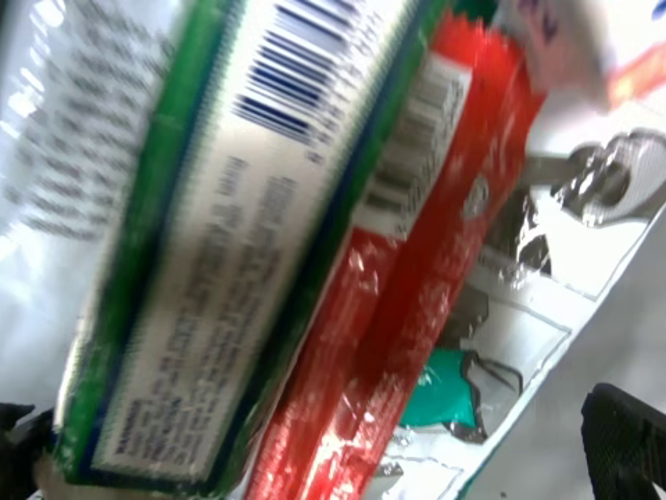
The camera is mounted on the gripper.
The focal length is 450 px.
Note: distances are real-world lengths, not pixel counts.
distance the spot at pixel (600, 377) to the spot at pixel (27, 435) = 13.0 cm
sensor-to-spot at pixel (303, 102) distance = 6.3 cm
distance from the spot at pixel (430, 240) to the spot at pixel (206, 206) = 3.8 cm
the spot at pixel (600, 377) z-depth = 11.8 cm
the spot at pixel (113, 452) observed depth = 7.5 cm
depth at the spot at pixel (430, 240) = 7.8 cm
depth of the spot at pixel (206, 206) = 6.5 cm
